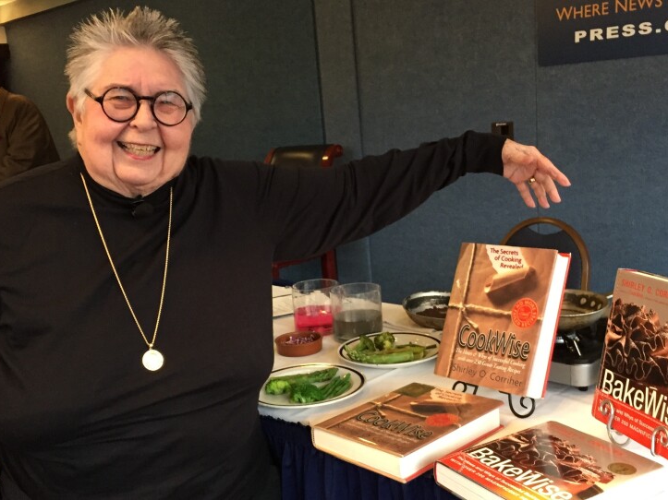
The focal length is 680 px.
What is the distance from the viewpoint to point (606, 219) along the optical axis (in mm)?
3177

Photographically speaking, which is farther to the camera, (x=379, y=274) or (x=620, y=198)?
(x=379, y=274)

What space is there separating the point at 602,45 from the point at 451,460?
2.55 m

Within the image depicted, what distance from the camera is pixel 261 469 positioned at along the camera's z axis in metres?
1.41

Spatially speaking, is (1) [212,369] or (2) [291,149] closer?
(1) [212,369]

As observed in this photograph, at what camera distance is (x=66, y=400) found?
46.1 inches

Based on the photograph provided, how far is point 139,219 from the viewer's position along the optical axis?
4.34ft

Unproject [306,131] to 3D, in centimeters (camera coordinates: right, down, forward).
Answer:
(-18, -78, 441)

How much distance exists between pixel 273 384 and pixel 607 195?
89.2 inches

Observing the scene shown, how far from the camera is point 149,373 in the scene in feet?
4.02

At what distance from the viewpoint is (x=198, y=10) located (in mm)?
4872

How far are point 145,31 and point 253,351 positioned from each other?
25.1 inches

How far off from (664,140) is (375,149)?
159 centimetres

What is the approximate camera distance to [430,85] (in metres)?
3.66

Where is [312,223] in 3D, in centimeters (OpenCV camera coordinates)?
(-5, -6, 152)

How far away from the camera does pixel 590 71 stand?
3.09 meters

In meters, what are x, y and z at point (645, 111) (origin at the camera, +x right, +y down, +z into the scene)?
(1.38, -0.61, 2.98)

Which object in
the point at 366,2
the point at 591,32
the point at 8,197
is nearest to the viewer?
the point at 8,197

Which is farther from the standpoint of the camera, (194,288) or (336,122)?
(336,122)

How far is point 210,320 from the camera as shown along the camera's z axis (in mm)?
1288

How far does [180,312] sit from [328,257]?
293 cm

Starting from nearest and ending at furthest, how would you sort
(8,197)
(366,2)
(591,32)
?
(8,197) → (591,32) → (366,2)

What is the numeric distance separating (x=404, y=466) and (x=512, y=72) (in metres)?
2.70
